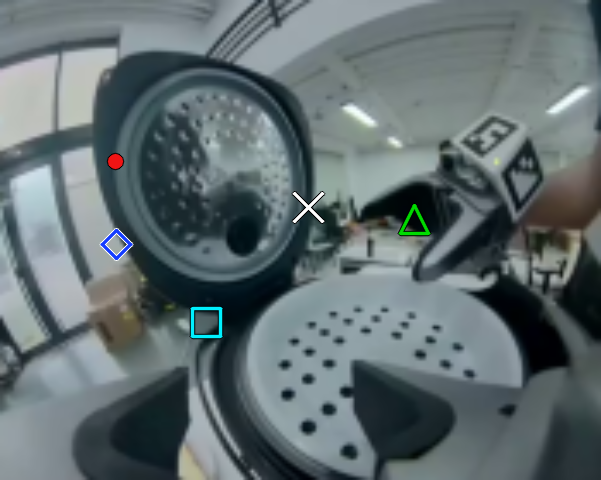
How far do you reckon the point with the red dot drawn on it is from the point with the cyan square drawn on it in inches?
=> approx. 79.8 in
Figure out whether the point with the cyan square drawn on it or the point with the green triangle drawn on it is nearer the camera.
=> the point with the green triangle drawn on it
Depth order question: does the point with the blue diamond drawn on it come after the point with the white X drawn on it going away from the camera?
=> yes
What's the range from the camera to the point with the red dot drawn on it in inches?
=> approx. 3.9 in
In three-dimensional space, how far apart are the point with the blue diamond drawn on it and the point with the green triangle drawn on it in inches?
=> approx. 121.5 in
